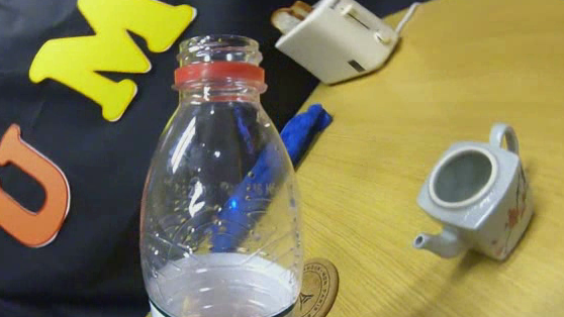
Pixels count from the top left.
- How far away does the spot at pixel (291, 83) sit from the point where this was shot?
1: 106.1 cm 2: 165.8 cm 3: 67.9 cm
- 3
- What's the depth of the spot at pixel (362, 16) in this frame?
1: 14.1 cm 2: 46.0 cm 3: 25.5 cm
- 2
- What distance separates the spot at pixel (219, 268) from the camera?
1: 9.0 cm 2: 19.4 cm 3: 4.2 cm 4: 1.9 cm
- 1
- From this vantage point, how far off is the spot at pixel (359, 19)?
1: 165.7 cm 2: 46.1 cm 3: 314.0 cm 4: 87.4 cm
- 2
- distance camera the spot at pixel (73, 113)
1: 15.8 cm 2: 58.9 cm 3: 30.5 cm
- 2
- How long would a straight line from the coaster @ (316, 294) to the spot at pixel (208, 223) be?
1: 20.0 cm 2: 10.8 cm
- 1
- What is the depth separation between the spot at pixel (208, 223) and the coaster @ (316, 294), the farther of the two?
1: 7.9 cm 2: 16.0 cm 3: 1.9 cm 4: 3.9 cm
- 2
- Tell me the distance from the camera to the spot at pixel (306, 180).
1: 44.3 cm 2: 26.5 cm
- 1
